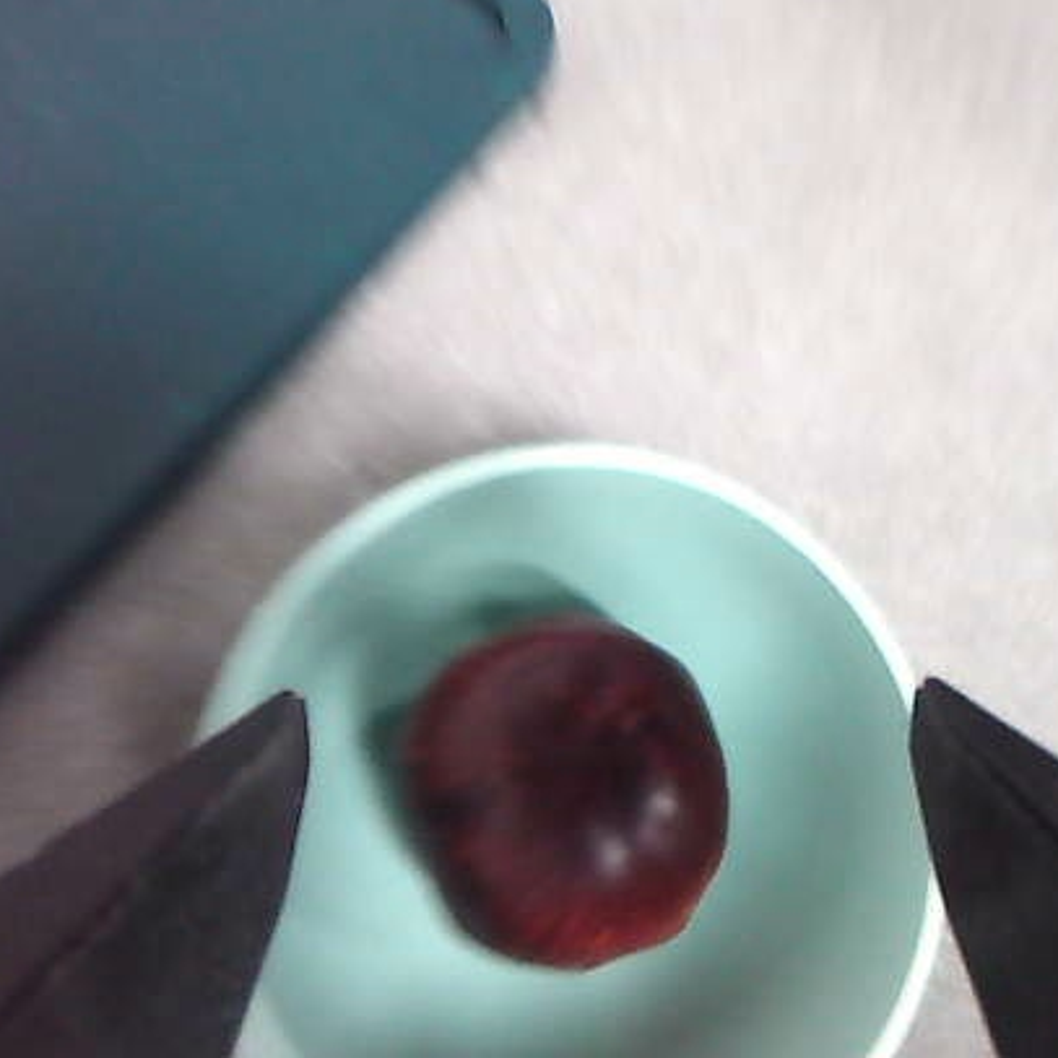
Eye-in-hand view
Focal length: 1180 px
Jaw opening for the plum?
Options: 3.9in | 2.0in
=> 2.0in
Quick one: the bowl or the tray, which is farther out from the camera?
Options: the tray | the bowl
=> the tray
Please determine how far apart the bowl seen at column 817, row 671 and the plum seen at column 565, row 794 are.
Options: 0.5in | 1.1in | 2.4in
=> 2.4in
